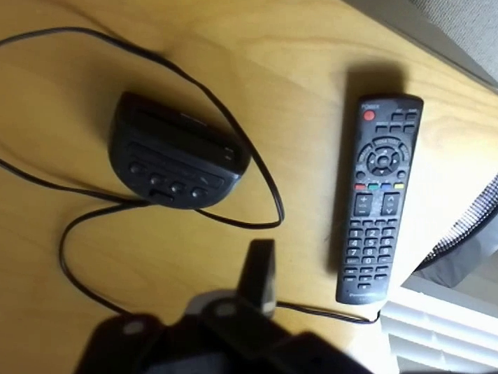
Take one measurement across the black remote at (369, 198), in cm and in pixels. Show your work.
True size ≈ 4.6 cm
Edges: (350, 195), (404, 204)
Size in the image = √((404 − 350)² + (204 − 195)²) = 55 px
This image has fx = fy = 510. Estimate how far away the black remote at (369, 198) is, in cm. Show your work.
Depth = focal length × true size ÷ size in the image = 510 × 4.6 ÷ 55 = 42.7 cm
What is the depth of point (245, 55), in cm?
35.9
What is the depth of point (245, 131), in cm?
39.3
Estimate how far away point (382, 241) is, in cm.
44.0
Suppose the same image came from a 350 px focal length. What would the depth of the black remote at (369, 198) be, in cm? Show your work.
Depth = focal length × true size ÷ size in the image = 350 × 4.6 ÷ 55 = 29.3 cm
